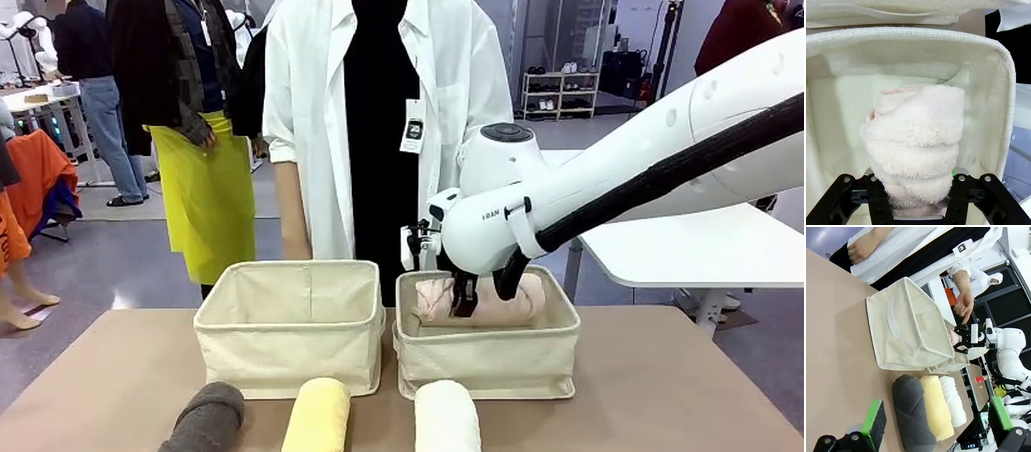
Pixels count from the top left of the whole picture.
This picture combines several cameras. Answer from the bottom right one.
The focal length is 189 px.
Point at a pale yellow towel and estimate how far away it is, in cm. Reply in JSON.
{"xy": [936, 407], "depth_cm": 57.5}
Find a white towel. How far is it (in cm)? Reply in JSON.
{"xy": [954, 401], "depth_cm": 73.1}
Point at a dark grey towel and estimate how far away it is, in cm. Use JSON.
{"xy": [911, 416], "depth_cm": 42.9}
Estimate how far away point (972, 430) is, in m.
2.093
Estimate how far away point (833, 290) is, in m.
0.395
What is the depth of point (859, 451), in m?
0.087
